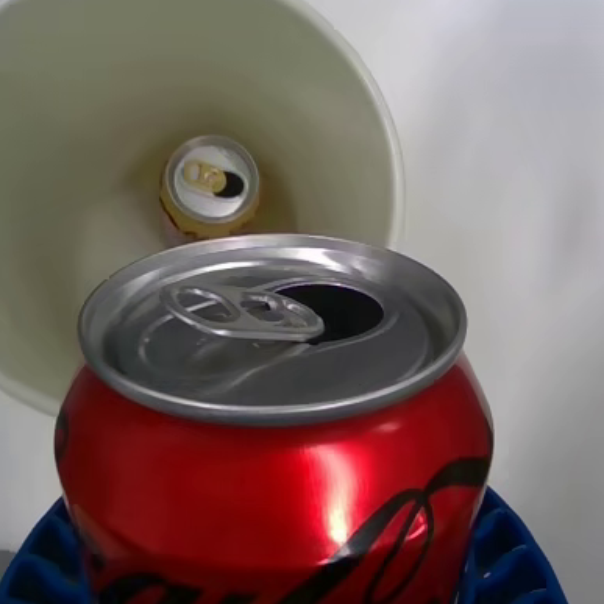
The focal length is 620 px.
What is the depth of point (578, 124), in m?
0.566
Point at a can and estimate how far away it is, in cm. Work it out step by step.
Position in the image: (202, 188)
Edges: (160, 189), (260, 184)
Apparent size = √((260 - 160)² + (189 - 184)²) = 100 px
Physical size ≈ 6.0 cm
Distance from the camera = focal length × physical size / apparent size = 620 × 6.0 / 100 = 37.2 cm
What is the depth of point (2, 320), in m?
0.276
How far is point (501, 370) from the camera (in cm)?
50.9
